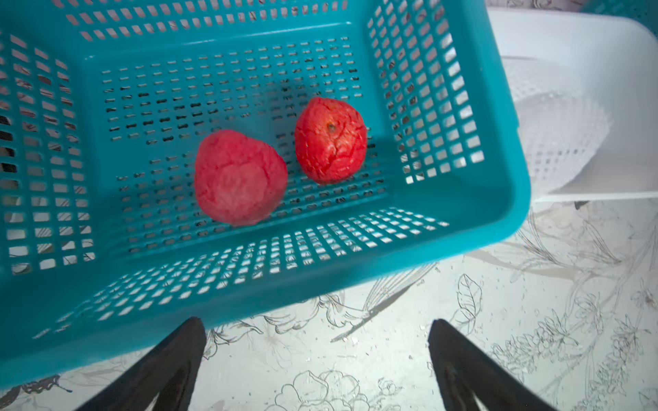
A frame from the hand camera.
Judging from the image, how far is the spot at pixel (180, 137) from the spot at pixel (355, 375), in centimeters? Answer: 27.5
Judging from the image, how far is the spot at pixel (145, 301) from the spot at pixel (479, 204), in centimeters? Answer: 22.0
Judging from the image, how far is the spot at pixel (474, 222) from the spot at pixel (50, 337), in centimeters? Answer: 24.2
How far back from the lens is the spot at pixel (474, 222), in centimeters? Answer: 14.4
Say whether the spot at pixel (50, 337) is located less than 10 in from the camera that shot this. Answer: yes
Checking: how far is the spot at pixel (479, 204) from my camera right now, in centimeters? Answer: 15.9
